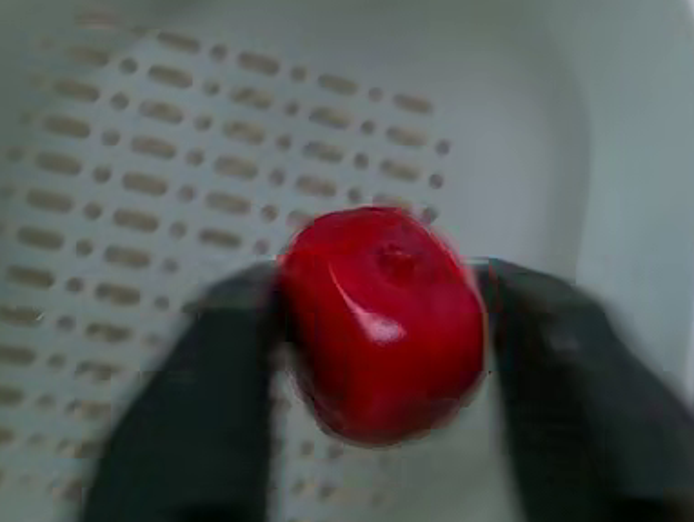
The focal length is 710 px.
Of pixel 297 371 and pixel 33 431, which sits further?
pixel 33 431

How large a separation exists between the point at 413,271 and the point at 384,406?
0.053 ft

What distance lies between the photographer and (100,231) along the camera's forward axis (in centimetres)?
14.7

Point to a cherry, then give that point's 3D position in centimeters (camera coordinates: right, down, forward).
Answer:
(384,322), at (0.4, 0.7, 8.2)

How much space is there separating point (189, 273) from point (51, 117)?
1.70 inches

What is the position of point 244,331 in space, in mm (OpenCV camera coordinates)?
(-11, 8, 76)

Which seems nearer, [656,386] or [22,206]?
[656,386]

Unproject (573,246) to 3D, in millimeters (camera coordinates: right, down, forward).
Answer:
(47, -3, 149)

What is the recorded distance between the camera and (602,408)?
0.07 meters

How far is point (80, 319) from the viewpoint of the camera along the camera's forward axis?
5.78 inches

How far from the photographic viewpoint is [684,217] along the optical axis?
0.12 metres

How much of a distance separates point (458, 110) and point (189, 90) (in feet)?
0.19

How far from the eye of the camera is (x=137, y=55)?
146 millimetres

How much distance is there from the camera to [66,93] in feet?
0.47

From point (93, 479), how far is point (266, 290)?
0.101 ft

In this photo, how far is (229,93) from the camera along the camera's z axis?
0.15m

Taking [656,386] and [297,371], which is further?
[297,371]

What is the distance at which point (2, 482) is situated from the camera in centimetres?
14.1
